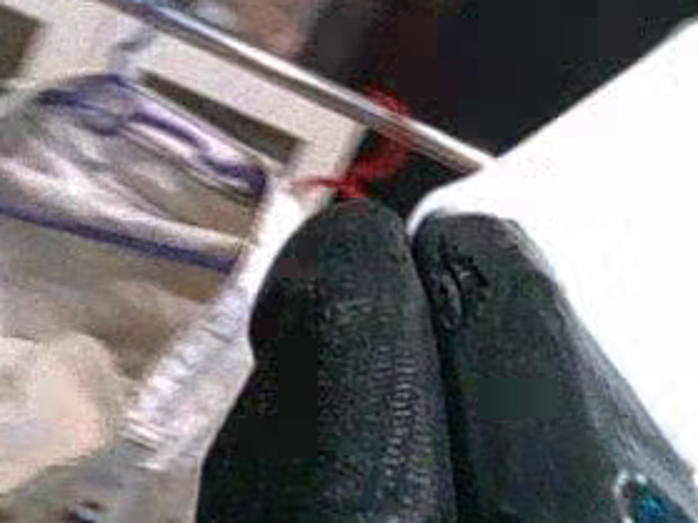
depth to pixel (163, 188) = 664 mm
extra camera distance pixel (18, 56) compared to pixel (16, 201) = 361 mm
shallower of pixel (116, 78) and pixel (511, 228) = pixel (511, 228)
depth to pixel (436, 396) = 67 mm
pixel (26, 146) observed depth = 663 mm
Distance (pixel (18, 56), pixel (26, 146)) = 409 mm
